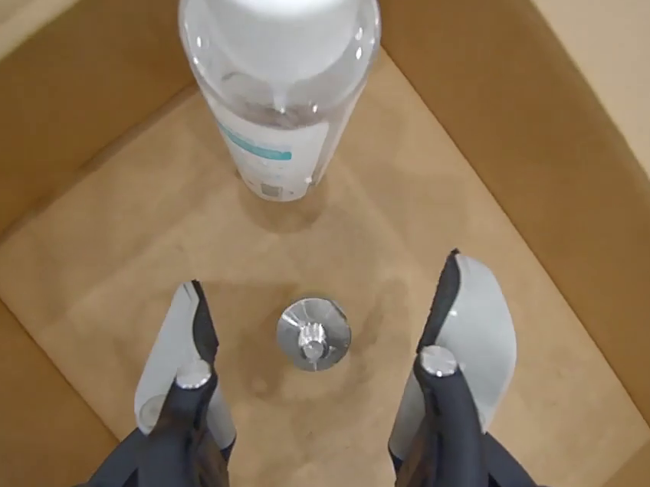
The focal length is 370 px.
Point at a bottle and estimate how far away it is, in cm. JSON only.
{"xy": [279, 14], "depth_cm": 5.2}
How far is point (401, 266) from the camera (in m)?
0.168
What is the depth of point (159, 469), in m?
0.068
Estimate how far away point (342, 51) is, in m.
0.065
